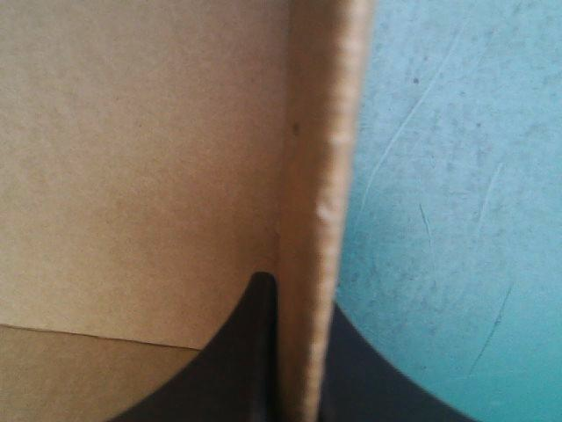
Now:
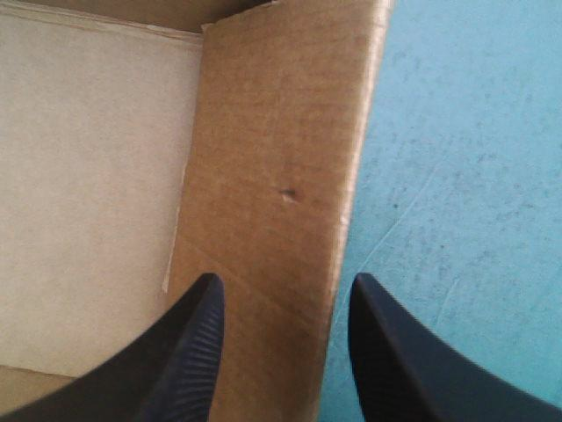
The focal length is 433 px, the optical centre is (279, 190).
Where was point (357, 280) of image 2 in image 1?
on the gripper
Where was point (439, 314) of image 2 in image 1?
[482, 208]
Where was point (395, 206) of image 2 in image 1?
[415, 80]
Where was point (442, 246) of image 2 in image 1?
[478, 124]
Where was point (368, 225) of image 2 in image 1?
[384, 108]
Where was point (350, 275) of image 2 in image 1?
[368, 173]
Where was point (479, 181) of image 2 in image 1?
[518, 38]
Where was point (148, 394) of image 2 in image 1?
on the gripper
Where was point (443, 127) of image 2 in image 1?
out of view
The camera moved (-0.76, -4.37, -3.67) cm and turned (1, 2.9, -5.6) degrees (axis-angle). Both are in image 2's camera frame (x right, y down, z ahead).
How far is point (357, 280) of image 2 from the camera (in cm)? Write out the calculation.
Same point in image 1: it moves with the camera, so can't triangulate
Depth by eye ≈ 11.3 cm
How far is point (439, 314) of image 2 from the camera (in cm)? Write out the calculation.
Same point in image 1: (482, 208)
Lens distortion: small
Without the rotation = (482, 208) rotated by (-1, -2.9, 5.6) degrees = (453, 233)
Parallax in y = 233 - 314 = -81 px
Pixels from centre = 233 - 190 = 43 px
Depth = (focal length × move down - pixels from centre × move ahead) / parallax = (433 × (-4.37) - 43 × (-3.67)) / (-81) = (-1892.21 - (-157.81)) / (-81) = -1734.4 / (-81) = 21.4 cm
